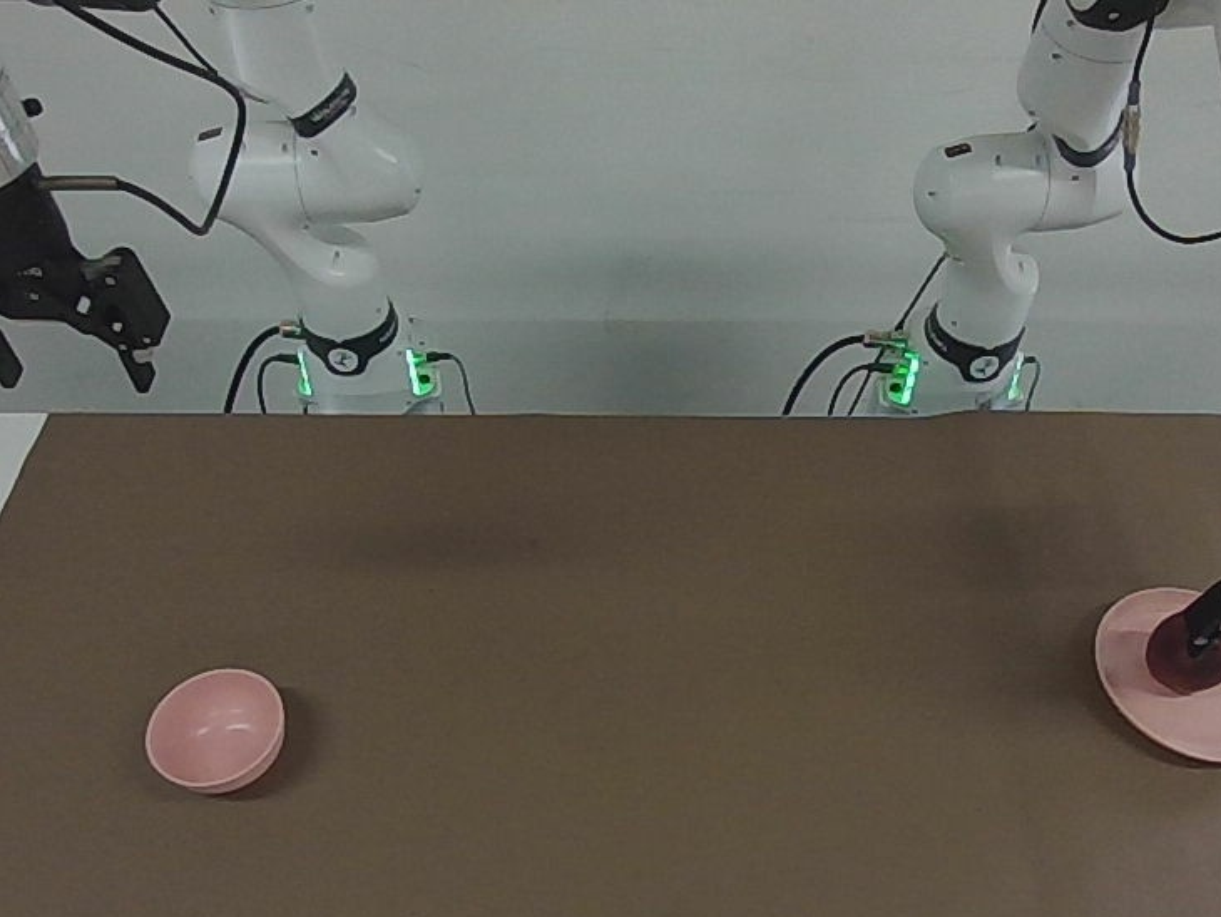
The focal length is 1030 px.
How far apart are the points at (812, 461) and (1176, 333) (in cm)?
116.3
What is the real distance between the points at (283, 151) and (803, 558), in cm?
70.8
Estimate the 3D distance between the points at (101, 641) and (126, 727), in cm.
12.2
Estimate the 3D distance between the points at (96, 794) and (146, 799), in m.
0.046
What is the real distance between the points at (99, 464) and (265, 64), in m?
0.482
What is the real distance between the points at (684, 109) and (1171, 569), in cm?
101.5
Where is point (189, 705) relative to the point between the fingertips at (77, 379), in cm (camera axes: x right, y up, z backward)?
-3.2, -25.0, -25.0
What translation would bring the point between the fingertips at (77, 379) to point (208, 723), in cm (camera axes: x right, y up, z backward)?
-2.0, -26.9, -26.0
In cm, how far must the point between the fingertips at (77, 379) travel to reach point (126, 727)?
39.1
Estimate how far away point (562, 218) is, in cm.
175.3
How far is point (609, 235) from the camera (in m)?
1.770
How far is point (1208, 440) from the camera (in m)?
1.225
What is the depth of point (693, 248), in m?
1.804
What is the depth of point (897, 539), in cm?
113.6
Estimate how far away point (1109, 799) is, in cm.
94.9
